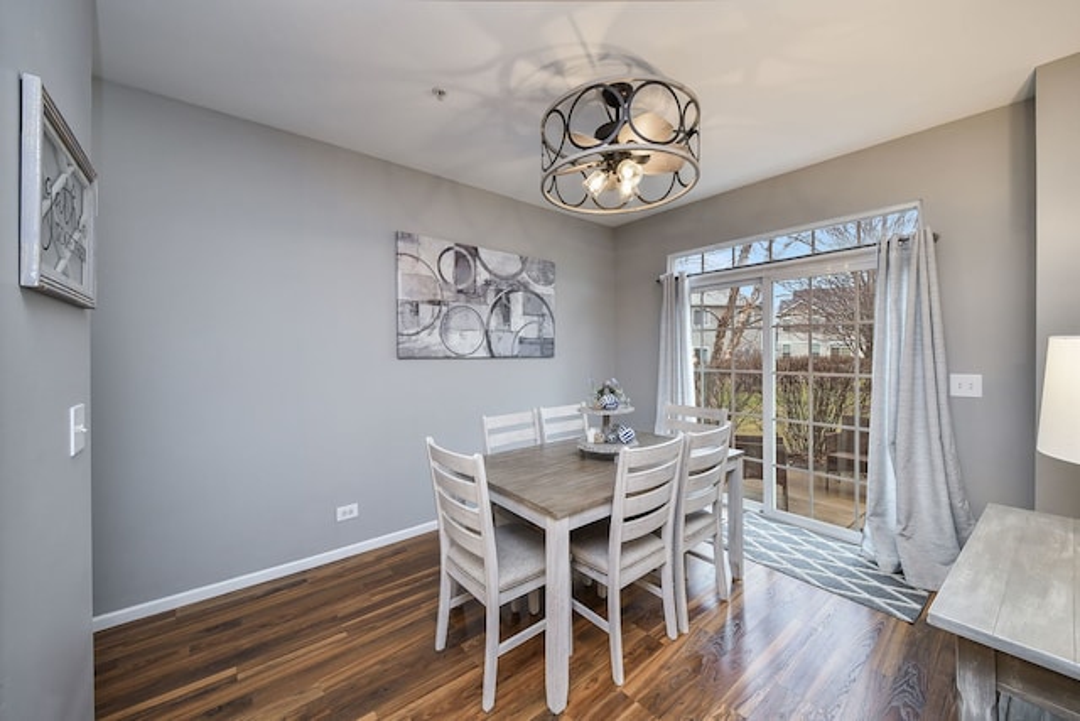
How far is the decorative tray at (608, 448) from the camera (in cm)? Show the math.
Endpoints: (577, 445), (639, 446)
Physical span ≈ 34.0 cm
Span in pixels = √((639 - 577)² + (446 - 445)²) = 62 px
Focal length ≈ 420 px
Distance = focal length × physical span / span in pixels = 420 × 34.0 / 62 = 230.3 cm
